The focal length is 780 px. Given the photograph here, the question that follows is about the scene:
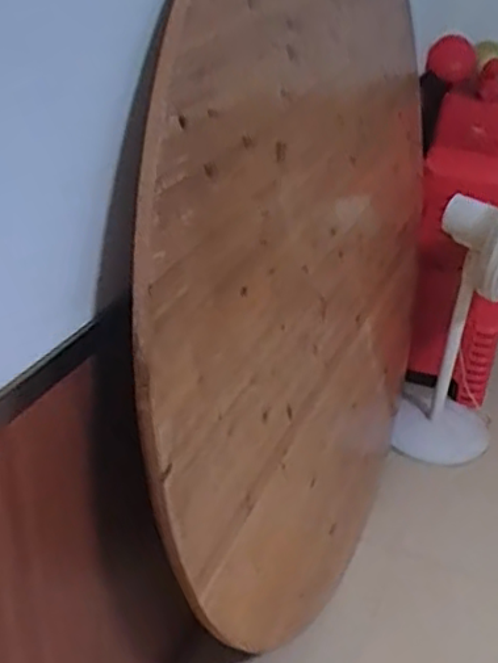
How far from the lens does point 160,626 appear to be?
1384 mm

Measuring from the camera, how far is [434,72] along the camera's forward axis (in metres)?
2.487

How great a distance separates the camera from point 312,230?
1434mm

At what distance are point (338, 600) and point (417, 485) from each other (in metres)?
0.452

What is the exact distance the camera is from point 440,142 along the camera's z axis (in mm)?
2564

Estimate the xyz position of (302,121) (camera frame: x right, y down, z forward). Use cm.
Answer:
(9.2, -35.5, 132.9)

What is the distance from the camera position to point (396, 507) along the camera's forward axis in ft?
6.585

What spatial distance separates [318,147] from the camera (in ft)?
4.570

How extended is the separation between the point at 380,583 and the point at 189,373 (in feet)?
3.483

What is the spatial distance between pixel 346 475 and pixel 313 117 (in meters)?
0.784

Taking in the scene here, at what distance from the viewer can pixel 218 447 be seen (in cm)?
111.9

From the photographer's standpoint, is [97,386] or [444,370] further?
[444,370]

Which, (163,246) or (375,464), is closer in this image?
(163,246)

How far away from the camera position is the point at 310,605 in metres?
1.563

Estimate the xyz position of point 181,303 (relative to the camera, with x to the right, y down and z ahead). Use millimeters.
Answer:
(-83, -34, 982)

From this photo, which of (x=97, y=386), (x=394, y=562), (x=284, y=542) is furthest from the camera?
(x=394, y=562)

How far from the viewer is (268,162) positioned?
1.220m

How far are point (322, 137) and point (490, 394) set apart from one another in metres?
1.446

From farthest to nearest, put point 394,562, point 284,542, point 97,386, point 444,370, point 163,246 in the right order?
point 444,370, point 394,562, point 284,542, point 97,386, point 163,246

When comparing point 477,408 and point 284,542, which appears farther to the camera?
point 477,408

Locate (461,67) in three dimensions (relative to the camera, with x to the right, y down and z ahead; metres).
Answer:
(0.676, -0.836, 2.467)

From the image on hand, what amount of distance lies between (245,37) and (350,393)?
2.637 feet

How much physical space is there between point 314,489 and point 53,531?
2.062 ft
